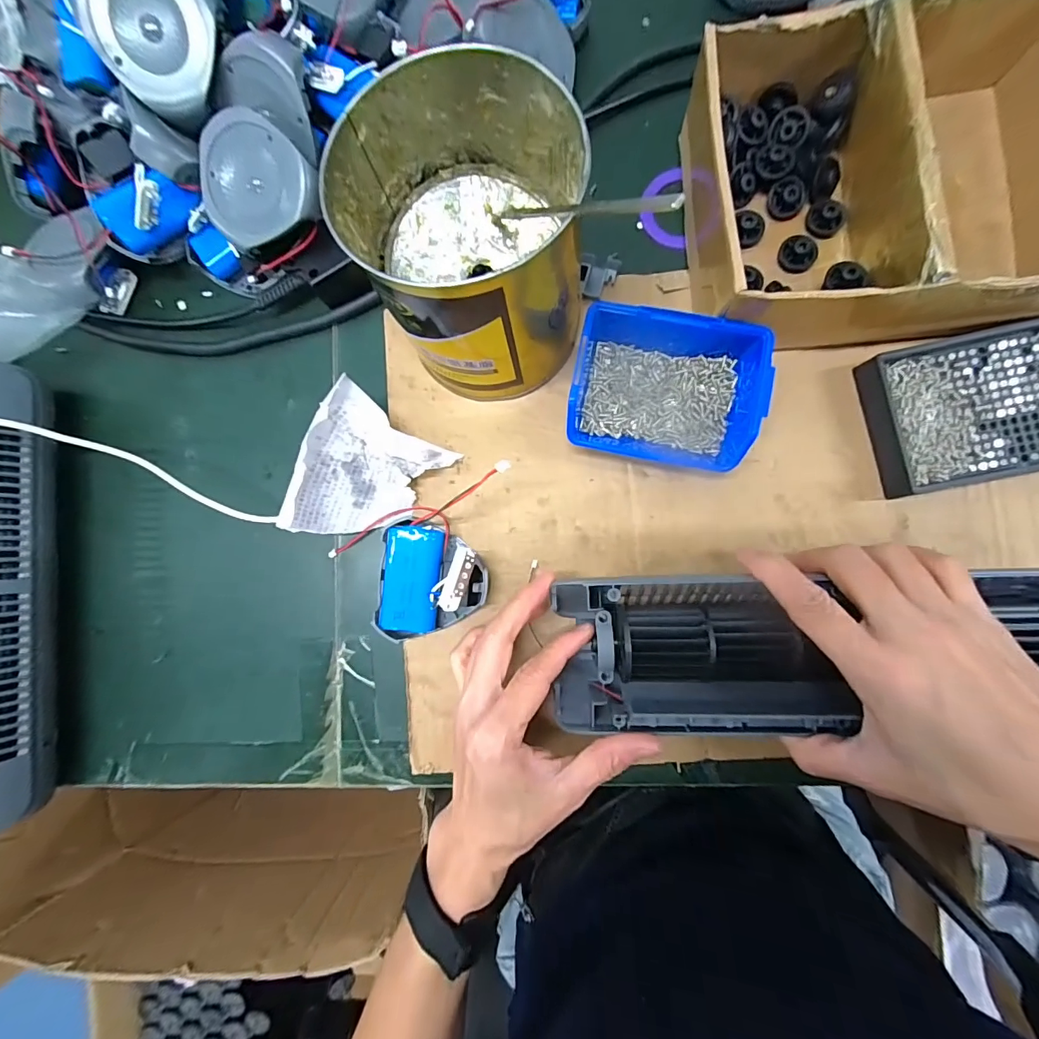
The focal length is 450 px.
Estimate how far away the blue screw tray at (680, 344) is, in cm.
28.3
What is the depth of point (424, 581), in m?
0.263
